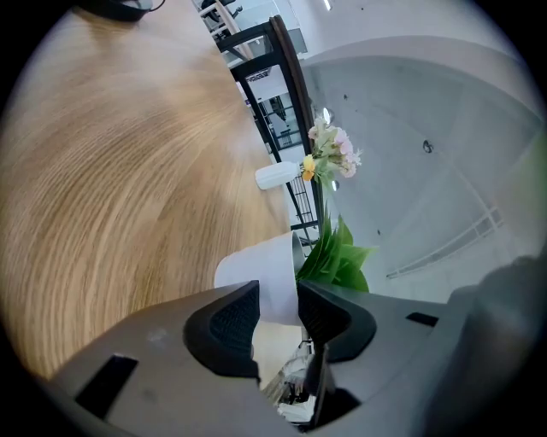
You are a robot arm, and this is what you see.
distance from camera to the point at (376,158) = 306 cm
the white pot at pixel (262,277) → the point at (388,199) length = 455 cm
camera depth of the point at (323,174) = 34 cm
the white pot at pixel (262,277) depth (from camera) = 11 cm
